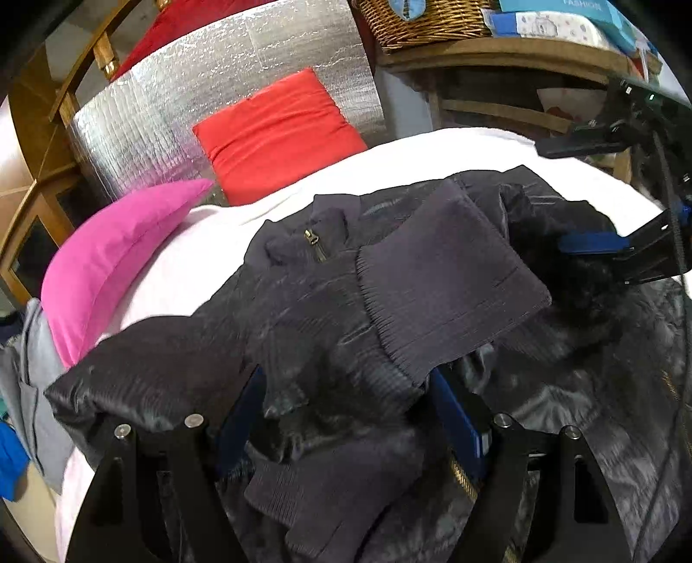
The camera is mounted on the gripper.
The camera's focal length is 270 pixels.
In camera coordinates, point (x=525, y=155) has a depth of 0.34 metres.
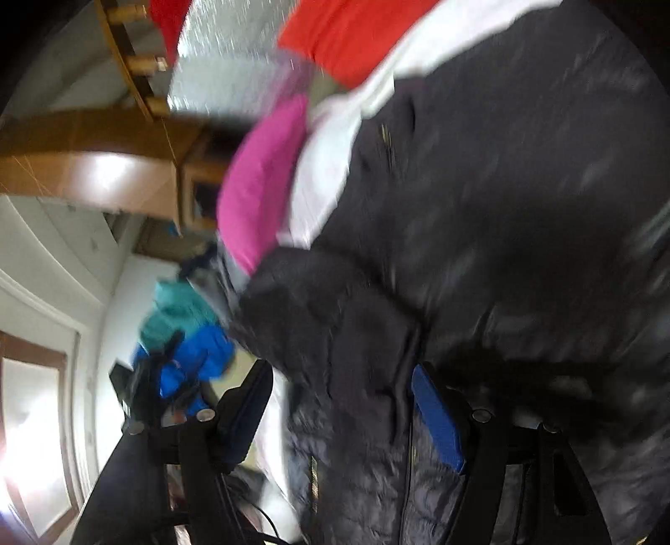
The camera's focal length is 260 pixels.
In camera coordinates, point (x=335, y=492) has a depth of 0.19 metres.
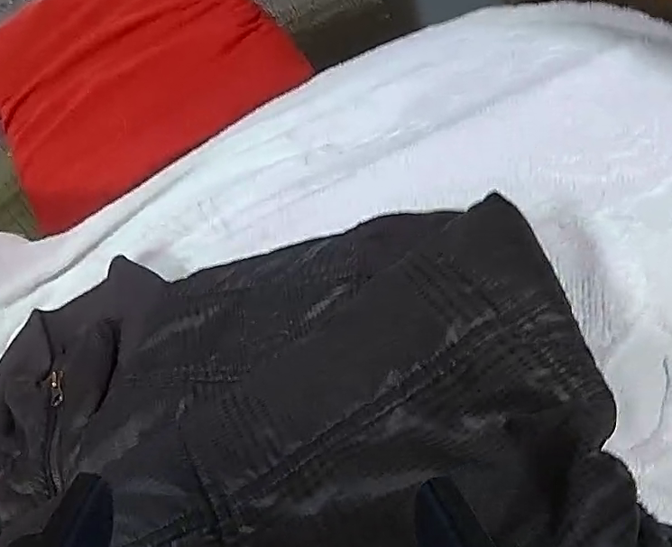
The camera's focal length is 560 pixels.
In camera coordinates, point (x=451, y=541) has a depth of 0.09 metres.
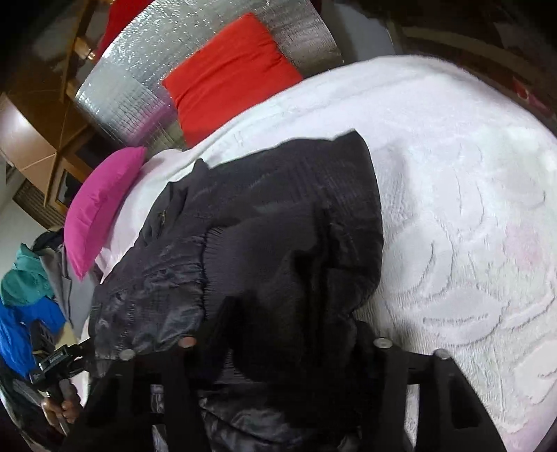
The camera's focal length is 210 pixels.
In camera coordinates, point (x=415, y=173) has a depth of 0.14 metres.
